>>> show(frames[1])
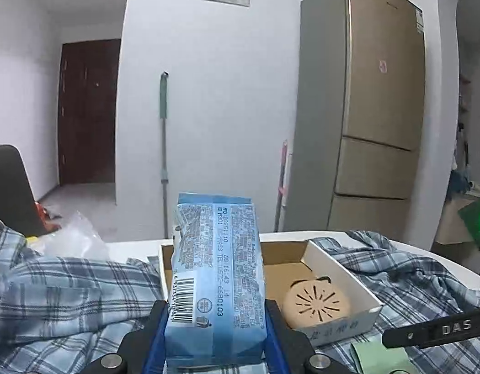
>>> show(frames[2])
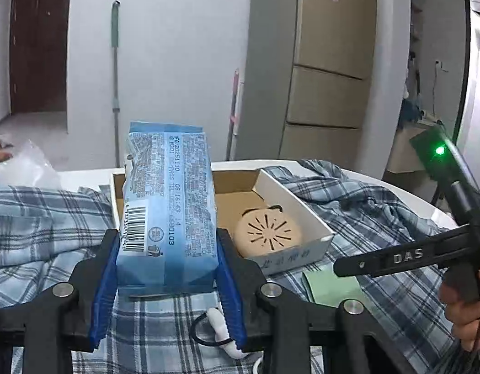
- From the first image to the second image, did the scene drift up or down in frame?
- Up.
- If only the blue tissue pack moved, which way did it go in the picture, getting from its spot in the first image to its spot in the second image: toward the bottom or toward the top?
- Toward the top.
